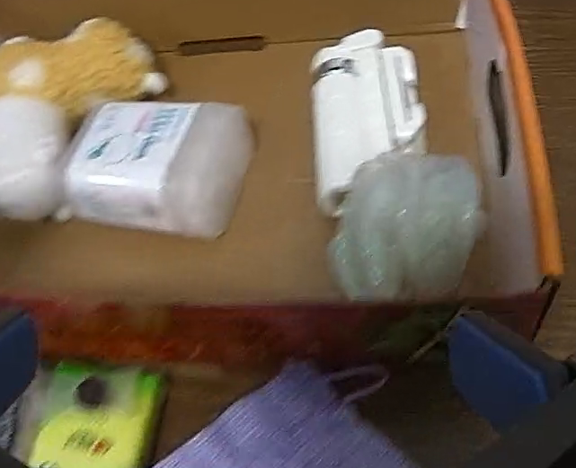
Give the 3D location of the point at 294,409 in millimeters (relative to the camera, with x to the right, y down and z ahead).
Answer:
(3, 68, 254)

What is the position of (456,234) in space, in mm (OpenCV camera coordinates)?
(66, 1, 256)

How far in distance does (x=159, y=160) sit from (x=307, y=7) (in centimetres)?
14.9

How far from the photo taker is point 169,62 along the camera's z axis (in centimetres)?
41.6

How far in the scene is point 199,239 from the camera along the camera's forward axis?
333 millimetres

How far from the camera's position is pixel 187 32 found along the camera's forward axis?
40.7cm

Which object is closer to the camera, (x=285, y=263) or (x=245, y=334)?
(x=245, y=334)

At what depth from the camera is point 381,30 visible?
39.7 centimetres

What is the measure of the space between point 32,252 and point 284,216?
0.454 feet

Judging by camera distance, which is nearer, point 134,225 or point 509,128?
point 509,128

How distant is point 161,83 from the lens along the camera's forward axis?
37.5 centimetres

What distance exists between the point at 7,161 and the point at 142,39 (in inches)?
5.30

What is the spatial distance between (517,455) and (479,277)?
229mm

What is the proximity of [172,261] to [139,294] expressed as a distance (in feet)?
0.076

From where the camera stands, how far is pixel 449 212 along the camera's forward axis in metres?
0.257

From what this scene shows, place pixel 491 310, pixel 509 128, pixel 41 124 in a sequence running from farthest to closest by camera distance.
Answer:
1. pixel 41 124
2. pixel 509 128
3. pixel 491 310

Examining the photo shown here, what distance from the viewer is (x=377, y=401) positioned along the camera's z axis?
0.274 metres

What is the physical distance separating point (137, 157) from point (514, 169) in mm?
173

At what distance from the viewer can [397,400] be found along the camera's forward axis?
273mm

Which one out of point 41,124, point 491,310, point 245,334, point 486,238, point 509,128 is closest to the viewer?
point 491,310

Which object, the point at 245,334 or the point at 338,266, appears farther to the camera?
the point at 338,266

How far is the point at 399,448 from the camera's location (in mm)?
261

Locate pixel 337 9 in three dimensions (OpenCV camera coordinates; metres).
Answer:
(0.031, -0.135, 0.387)
